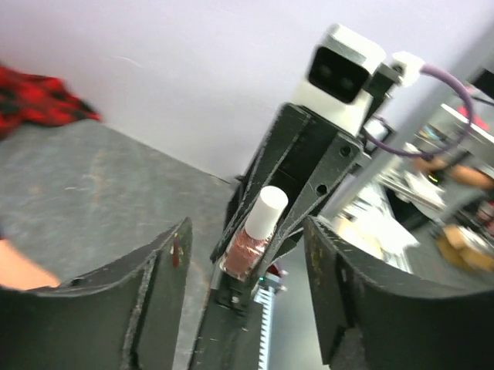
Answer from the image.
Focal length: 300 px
1. Is the white cap at (272, 202) left or right of the gripper, and by how much?
Right by 0.012 meters.
2. Work out how far the gripper fingertips are from the bottle at (245, 248).
Around 0.031 meters.
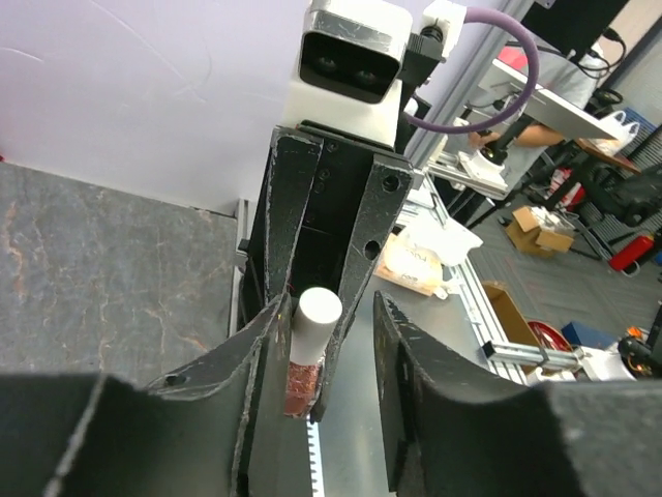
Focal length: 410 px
3. Is the small polish bottle at (318, 313) left or right of the gripper, and by how much?
Left by 0.005 meters.
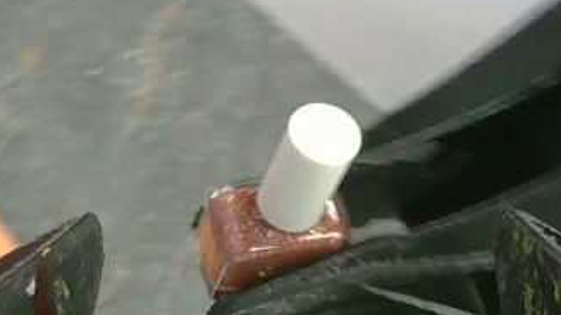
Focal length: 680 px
4. Is the white cap at (320, 143) left or right of the gripper, and by how much?
Right by 0.005 meters.
